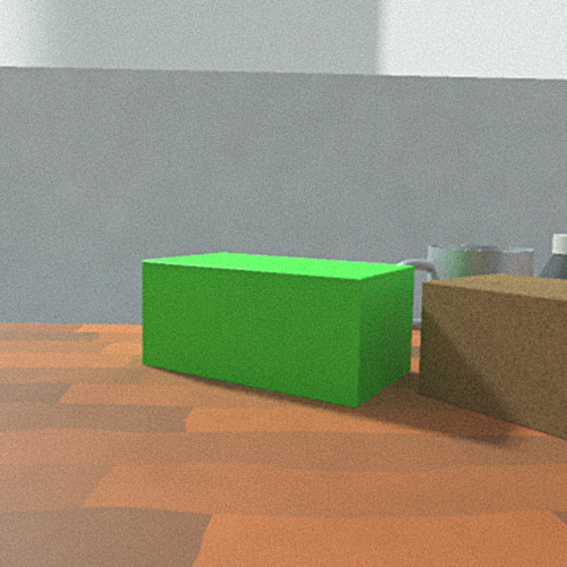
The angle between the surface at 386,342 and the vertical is 0 deg.
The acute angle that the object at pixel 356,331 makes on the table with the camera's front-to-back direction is 60 deg.
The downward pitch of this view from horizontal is 7 deg.
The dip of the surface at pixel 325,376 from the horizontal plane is 90 deg.
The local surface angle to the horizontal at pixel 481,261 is 90 deg.
